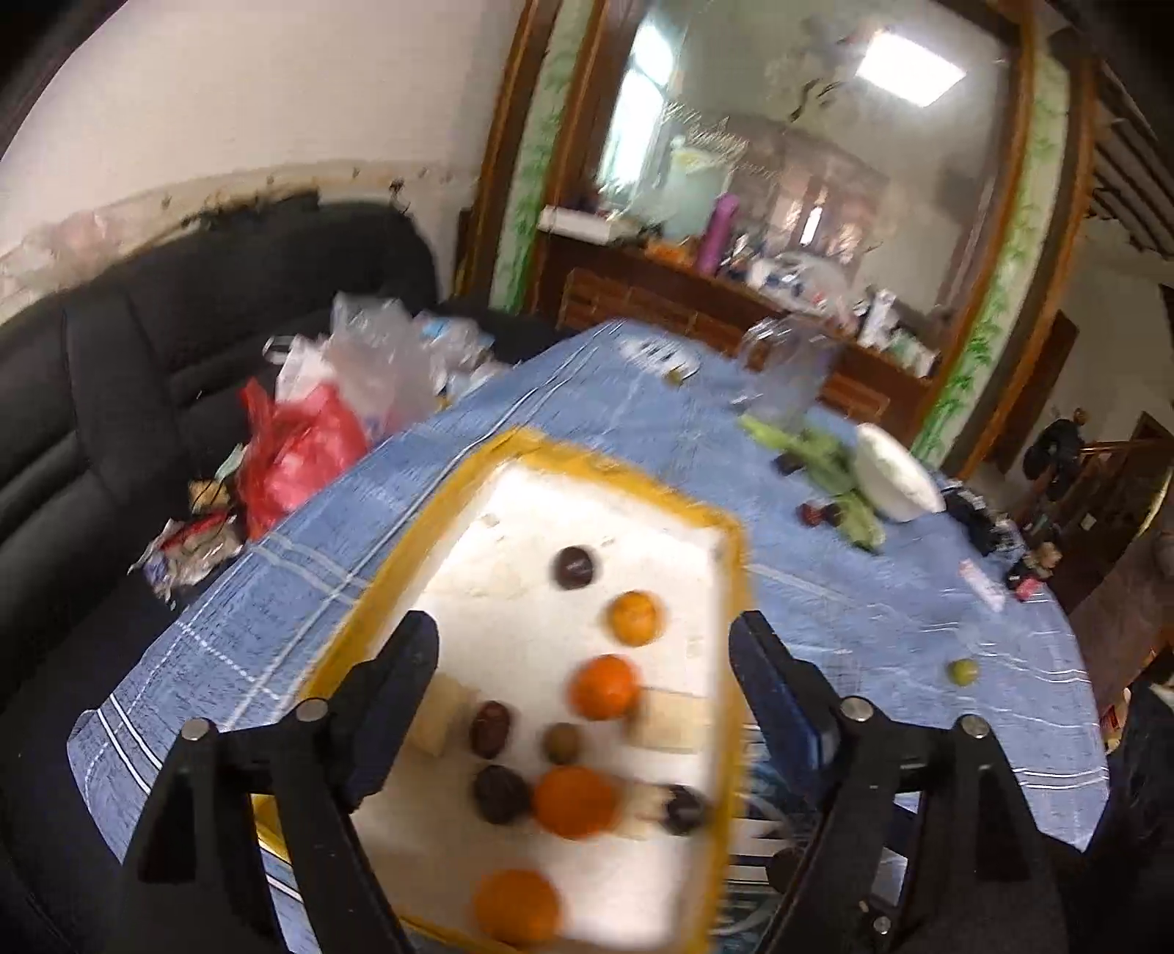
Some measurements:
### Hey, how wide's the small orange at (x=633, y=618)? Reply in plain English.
About 34 mm across.

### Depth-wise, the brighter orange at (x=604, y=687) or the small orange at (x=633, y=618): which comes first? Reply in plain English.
The brighter orange, I think.

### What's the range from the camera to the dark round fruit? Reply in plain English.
I'd say 269 mm.

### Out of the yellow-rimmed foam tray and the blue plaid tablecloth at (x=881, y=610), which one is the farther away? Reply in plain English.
I think the blue plaid tablecloth.

